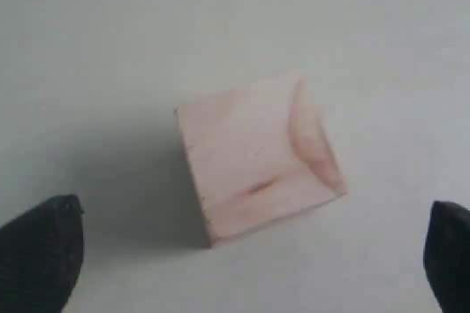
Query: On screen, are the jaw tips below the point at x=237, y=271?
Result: no
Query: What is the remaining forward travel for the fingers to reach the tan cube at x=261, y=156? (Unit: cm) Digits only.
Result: 6.7
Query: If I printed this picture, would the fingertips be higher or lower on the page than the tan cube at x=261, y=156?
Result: lower
